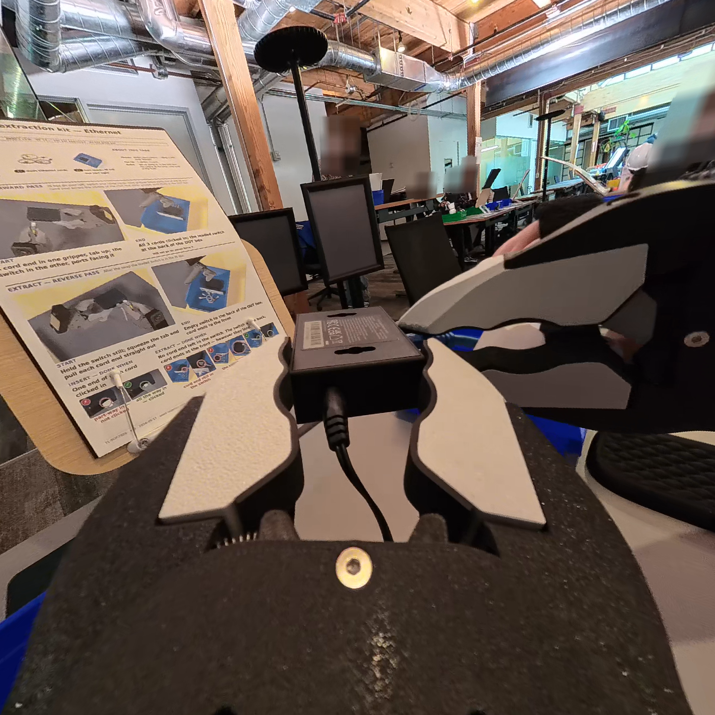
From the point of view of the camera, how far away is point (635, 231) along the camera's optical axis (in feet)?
0.31

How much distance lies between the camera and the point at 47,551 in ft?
1.33

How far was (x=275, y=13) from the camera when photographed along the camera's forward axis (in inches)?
96.54

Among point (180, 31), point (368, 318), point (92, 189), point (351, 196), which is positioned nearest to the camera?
point (368, 318)

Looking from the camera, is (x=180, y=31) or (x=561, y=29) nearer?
(x=180, y=31)

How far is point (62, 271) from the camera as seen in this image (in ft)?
1.12

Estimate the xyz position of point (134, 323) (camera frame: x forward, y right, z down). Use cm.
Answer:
(37.7, -28.0, -4.3)

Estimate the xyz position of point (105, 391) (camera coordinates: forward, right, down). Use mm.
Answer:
(350, -293, 39)

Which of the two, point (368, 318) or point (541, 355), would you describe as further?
point (368, 318)

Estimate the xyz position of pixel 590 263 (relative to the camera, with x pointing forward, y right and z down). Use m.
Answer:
(0.102, 0.079, -0.032)

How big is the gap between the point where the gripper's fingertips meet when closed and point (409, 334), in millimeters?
27

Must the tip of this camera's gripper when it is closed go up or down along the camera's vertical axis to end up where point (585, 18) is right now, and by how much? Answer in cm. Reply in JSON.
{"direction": "up", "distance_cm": 430.5}

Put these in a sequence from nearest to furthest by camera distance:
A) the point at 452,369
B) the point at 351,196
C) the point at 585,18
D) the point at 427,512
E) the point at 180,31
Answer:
the point at 427,512 → the point at 452,369 → the point at 351,196 → the point at 180,31 → the point at 585,18

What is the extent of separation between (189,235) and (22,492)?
2212mm

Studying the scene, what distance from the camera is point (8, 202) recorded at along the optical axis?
1.105 ft

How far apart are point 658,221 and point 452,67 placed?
7.01 m

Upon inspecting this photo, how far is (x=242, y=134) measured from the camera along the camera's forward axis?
8.676 ft

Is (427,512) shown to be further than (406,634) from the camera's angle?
Yes

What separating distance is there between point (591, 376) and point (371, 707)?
12.8 centimetres

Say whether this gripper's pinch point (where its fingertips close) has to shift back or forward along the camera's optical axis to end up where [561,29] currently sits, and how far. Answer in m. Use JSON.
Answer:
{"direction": "forward", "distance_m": 3.816}

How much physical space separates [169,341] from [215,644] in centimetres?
42.9

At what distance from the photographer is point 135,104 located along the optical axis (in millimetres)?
3010

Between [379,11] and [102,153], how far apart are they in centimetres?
495.7

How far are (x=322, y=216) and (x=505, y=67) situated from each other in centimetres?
581.9

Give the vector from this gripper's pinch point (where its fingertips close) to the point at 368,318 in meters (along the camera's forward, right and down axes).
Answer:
(0.015, 0.006, -0.013)

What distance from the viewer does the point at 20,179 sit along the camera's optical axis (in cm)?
35.3

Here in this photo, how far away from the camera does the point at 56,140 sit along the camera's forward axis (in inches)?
15.65
